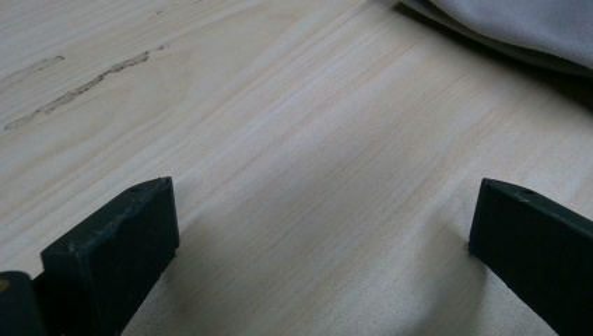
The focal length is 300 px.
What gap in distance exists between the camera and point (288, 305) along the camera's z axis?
92 mm

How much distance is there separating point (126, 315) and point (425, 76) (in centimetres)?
13.5

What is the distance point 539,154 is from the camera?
11.5 centimetres

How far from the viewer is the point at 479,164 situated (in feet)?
0.372

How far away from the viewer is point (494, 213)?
0.075 metres

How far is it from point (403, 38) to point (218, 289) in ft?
0.435

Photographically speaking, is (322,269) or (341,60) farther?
(341,60)

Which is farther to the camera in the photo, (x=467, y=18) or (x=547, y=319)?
(x=467, y=18)

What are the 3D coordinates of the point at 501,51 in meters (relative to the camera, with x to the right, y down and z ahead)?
(0.090, -0.051, 0.132)

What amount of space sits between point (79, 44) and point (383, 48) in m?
0.141

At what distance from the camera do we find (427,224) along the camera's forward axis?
4.07 inches

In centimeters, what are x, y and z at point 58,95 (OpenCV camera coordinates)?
(-10.0, -3.0, 12.6)

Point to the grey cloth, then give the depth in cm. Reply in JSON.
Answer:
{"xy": [532, 27], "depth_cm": 11.6}

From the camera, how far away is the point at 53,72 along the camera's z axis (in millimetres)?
132

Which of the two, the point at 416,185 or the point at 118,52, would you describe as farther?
the point at 118,52

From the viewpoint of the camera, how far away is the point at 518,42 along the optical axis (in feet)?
0.389

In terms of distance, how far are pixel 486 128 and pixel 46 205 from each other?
167mm

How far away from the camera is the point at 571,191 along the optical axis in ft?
0.357
